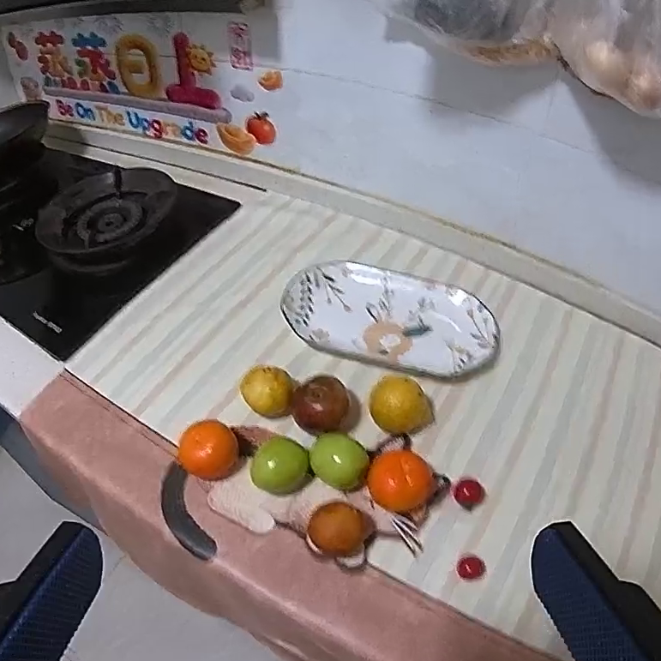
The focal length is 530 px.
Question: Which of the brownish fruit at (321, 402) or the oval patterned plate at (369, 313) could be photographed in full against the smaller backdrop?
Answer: the brownish fruit

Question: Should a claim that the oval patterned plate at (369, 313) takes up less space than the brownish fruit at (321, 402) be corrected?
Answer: yes

